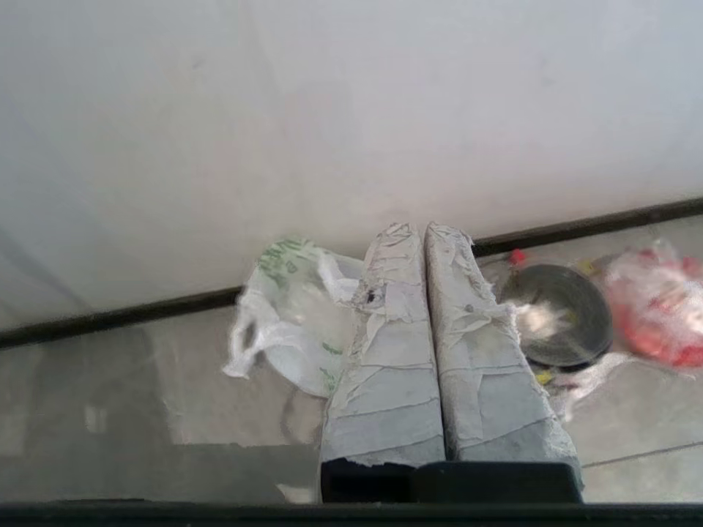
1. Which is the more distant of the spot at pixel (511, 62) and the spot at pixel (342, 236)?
the spot at pixel (342, 236)
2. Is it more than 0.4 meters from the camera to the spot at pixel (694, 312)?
yes
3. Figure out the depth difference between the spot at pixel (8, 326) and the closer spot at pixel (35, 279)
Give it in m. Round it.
0.11 meters
